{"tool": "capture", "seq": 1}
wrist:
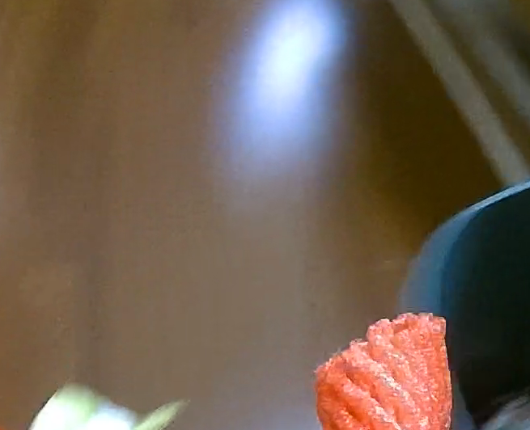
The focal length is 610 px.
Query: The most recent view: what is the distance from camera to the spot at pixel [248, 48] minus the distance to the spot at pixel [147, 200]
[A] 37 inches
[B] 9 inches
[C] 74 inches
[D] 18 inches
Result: B
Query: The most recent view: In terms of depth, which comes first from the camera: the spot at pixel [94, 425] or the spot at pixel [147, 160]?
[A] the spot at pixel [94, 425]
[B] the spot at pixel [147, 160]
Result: A
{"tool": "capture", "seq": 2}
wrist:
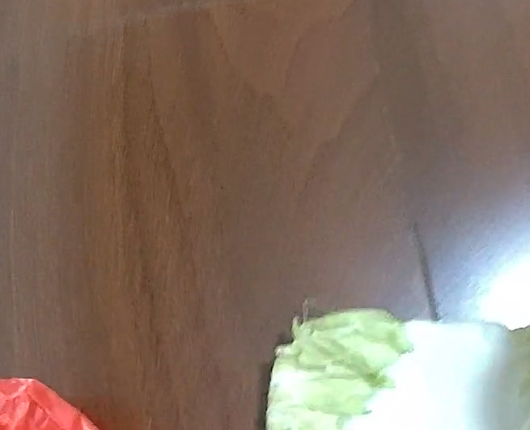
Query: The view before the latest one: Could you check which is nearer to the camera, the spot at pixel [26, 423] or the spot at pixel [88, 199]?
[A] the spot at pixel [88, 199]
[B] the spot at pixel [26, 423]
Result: B
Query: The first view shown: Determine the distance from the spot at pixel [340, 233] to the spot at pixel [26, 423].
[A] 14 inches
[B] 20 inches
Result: A
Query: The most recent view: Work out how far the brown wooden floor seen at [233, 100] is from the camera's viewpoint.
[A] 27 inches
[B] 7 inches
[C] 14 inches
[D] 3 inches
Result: B
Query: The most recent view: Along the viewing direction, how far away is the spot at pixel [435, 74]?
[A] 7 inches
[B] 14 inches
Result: A
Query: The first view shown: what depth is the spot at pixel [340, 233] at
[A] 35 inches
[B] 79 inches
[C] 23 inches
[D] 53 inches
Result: C
